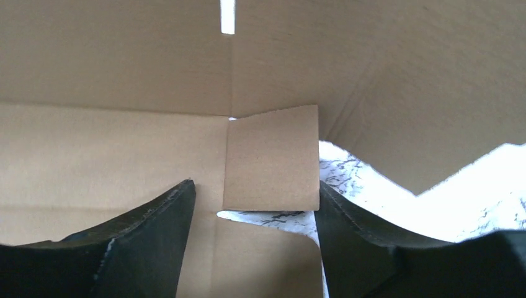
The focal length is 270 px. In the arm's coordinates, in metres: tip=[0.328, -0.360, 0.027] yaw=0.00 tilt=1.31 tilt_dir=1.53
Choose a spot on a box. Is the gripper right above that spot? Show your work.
Box: at (433, 71)
Going straight down, the gripper lands at: (252, 186)
Gap right in the image ≈ 0.060 m
Gap up in the image ≈ 0.025 m
Image right, in the arm's axes = (cos(yaw), sin(yaw)) = (cos(0.00), sin(0.00)) = (1.000, 0.000)
Image up, in the arm's axes = (-sin(yaw), cos(yaw)) = (0.000, 1.000)
Move = gap right × image right + gap up × image up = 0.060 × (1.000, 0.000) + 0.025 × (0.000, 1.000) = (0.060, 0.025) m
Goal = tip + move = (0.328, -0.360) + (0.060, 0.025) = (0.388, -0.335) m
Distance to move = √(0.060² + 0.025²) = 0.065 m
Lined up (within 0.02 m)? 0.065 ≥ 0.02, so no
